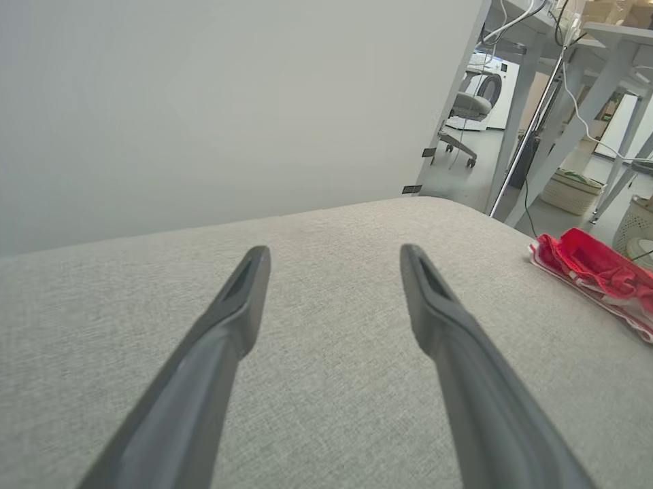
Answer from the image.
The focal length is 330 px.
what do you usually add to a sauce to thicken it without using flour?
cornstarch mixed with water
From the camera, how far is the point located at (628, 291)? [mm] A rough figure will do.
331mm
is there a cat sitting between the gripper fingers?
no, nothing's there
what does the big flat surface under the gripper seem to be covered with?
it looks like it's covered in a light grey woven fabric.
Which is the more faraway one, the spot at (132, 276) or the spot at (79, 458)?
the spot at (132, 276)
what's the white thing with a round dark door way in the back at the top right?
looks like a washing machine
closer one? the pale wall located at (160, 101) / the spot at (339, 114)
the pale wall located at (160, 101)
From where this photo was taken, how far away is the spot at (402, 181)? [mm] A rough figure will do.
768mm
